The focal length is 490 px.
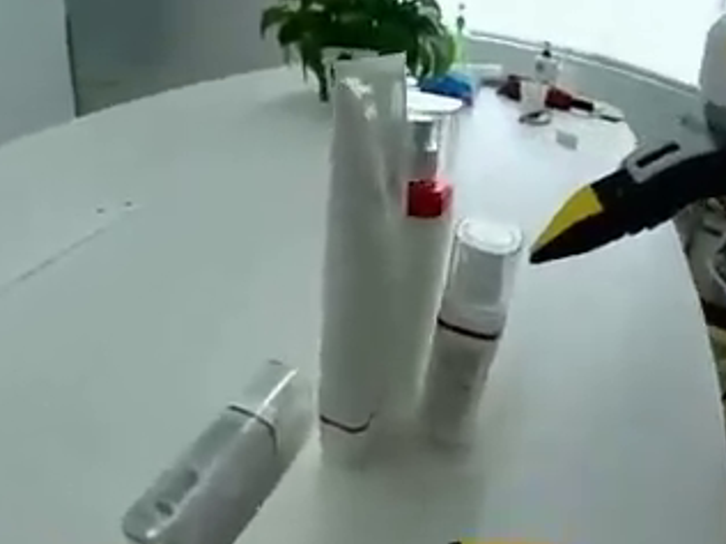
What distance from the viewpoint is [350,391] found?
0.203 m

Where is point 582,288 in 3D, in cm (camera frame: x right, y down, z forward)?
(19.7, 1.0, 40.5)

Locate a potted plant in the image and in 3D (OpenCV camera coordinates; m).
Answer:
[357, 3], at (0.003, -0.514, 0.829)

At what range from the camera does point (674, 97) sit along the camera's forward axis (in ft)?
6.081

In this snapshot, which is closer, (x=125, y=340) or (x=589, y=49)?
(x=125, y=340)

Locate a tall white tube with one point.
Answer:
[352, 269]

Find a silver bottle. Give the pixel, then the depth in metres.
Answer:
(212, 476), 0.190 metres

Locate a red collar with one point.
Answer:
[423, 212]

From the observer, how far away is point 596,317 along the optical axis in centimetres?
36.7

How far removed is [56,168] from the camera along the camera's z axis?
0.637 meters

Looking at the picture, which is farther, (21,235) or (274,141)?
(274,141)

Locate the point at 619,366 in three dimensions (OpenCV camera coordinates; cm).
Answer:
(19.0, 6.3, 31.7)

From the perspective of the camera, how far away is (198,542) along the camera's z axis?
17.4 centimetres

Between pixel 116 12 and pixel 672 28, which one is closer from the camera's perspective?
pixel 672 28

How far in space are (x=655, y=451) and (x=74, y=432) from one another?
35.1 cm

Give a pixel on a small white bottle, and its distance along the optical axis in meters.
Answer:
(465, 340), 0.204 meters

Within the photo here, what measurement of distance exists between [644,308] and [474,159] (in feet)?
1.273

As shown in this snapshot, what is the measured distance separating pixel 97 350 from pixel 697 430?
41.7 centimetres

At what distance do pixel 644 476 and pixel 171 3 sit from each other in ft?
10.946

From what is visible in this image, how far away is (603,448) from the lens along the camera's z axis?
25.0cm

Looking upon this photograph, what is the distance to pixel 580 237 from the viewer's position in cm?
22.9

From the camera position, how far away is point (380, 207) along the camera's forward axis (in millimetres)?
162
